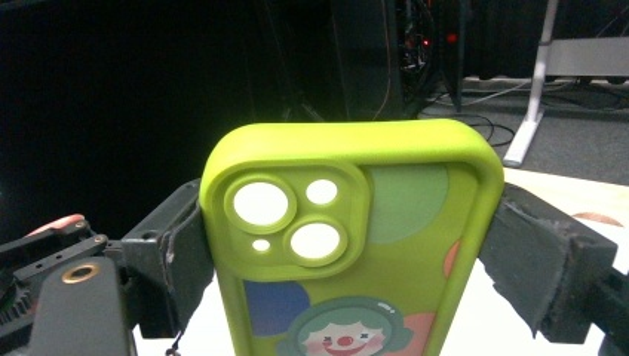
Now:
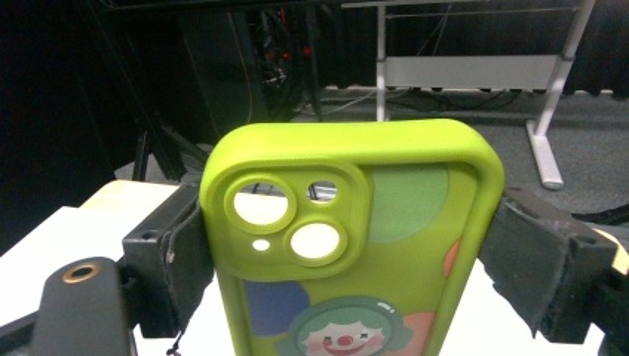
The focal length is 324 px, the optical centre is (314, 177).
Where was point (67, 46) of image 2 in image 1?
[241, 31]
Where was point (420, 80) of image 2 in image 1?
[593, 69]
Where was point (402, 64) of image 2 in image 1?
[572, 49]
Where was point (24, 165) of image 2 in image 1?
[202, 126]
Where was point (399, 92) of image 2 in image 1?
[560, 85]
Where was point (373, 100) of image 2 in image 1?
[521, 92]
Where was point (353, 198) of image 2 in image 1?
moved
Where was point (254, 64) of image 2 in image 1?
[397, 48]
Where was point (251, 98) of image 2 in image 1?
[389, 84]
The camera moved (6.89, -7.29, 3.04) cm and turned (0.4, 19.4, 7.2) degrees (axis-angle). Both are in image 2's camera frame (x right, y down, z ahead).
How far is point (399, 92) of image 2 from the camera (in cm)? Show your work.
In image 1: (560, 85)
Lens distortion: small
Corrected for the turn = (560, 85) rotated by (-0.4, -19.4, -7.2) degrees = (408, 83)
Disparity in x = 408 − 399 = 9 px, too small to triangulate
Estimated depth ≈ 205.3 cm
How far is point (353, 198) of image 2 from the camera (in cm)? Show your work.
In image 1: it moved, so can't triangulate
Estimated depth ≈ 7.5 cm
